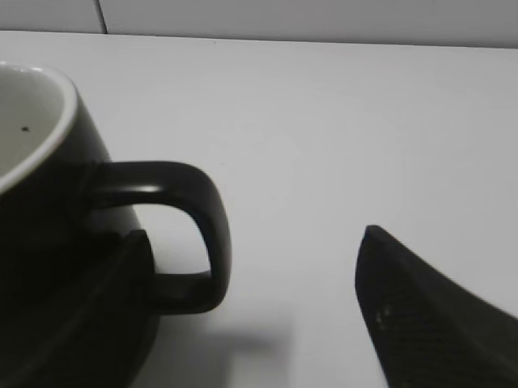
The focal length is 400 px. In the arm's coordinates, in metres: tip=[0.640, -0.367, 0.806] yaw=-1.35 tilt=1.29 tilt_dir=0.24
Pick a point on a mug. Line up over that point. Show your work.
Mug: pixel (48, 186)
Where the gripper would land: (263, 329)
Error right in the picture ≈ -0.039 m
Error up in the picture ≈ -0.015 m, ignoring height (the point only appears above the landing spot because of the viewpoint)
Picture right, in the arm's axes = (cos(yaw), sin(yaw)) = (cos(-1.35), sin(-1.35)) = (0.219, -0.976)
Picture up, in the arm's axes = (-sin(yaw), cos(yaw)) = (0.976, 0.219)
Move = error right × picture right + error up × picture up = -0.039 × (0.219, -0.976) + (-0.015) × (0.976, 0.219) = (-0.023, 0.035) m
Target = tip + move = (0.640, -0.367) + (-0.023, 0.035) = (0.617, -0.332) m
Distance to move = √((-0.023)² + 0.035²) = 0.042 m
Lined up already (within 0.02 m)? 0.042 ≥ 0.02, so no
